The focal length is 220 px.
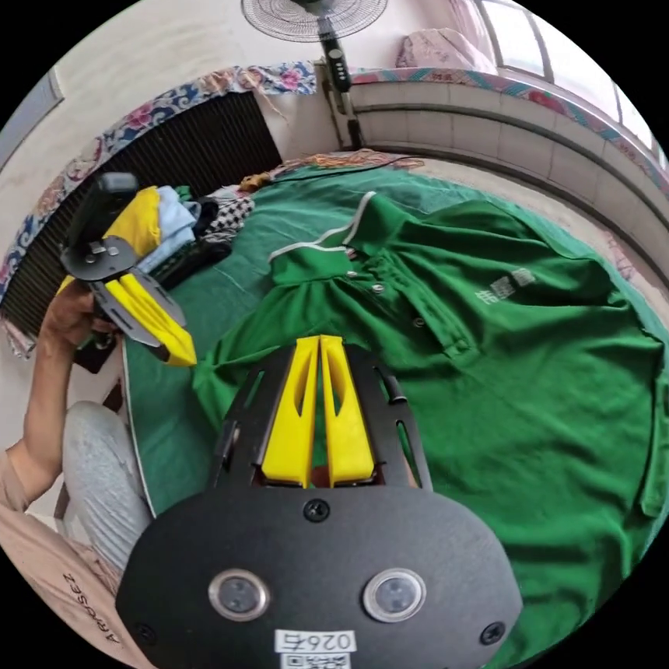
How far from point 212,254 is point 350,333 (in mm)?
443

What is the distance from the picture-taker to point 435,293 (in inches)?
10.58

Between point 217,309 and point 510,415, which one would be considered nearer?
point 510,415

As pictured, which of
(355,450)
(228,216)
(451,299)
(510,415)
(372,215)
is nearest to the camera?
(355,450)

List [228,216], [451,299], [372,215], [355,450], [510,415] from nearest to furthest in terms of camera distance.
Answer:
[355,450] < [510,415] < [451,299] < [372,215] < [228,216]

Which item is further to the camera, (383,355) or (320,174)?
(320,174)

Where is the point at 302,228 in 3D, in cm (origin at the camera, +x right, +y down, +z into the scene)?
(-7.2, -25.0, 47.9)

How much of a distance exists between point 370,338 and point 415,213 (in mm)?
315

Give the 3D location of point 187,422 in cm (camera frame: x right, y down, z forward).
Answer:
(-21.4, 12.7, 26.1)

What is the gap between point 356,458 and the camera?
0.202 ft

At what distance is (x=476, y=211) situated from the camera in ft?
1.090

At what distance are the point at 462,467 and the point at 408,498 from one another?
18.9 cm

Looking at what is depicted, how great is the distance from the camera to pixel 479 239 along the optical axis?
11.59 inches

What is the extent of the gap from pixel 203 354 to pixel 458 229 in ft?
1.557

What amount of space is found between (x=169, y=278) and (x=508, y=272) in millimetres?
732

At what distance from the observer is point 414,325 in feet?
0.837

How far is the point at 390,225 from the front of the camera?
0.348 meters

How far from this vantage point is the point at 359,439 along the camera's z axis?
6.7cm

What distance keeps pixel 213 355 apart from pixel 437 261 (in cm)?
36.7

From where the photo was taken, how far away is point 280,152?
944mm

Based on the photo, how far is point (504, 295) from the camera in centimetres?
26.0

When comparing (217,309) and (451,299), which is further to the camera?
(217,309)

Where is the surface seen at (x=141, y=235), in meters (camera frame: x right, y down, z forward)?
(-0.418, -0.224, 0.338)
